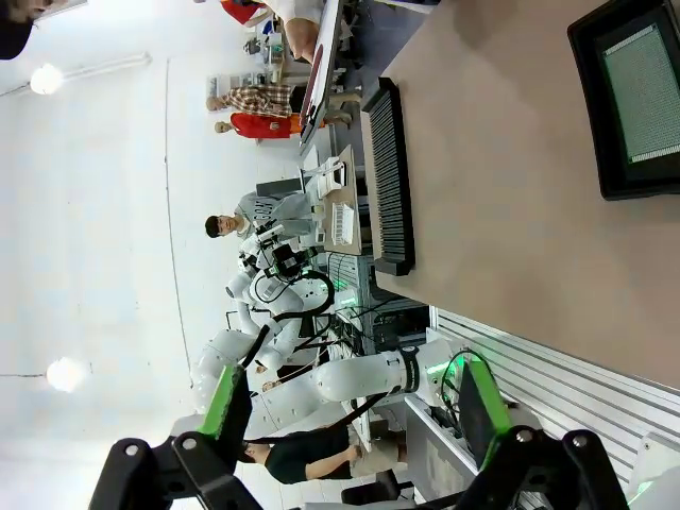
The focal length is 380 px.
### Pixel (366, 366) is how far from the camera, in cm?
99.4 cm.

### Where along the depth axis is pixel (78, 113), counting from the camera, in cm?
414.8 cm.

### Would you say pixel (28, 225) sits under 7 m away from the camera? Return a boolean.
True

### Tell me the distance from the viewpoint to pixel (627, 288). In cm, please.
31.8 cm.

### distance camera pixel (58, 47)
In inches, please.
149.7 in.

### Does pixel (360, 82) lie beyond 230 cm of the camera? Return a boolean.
True

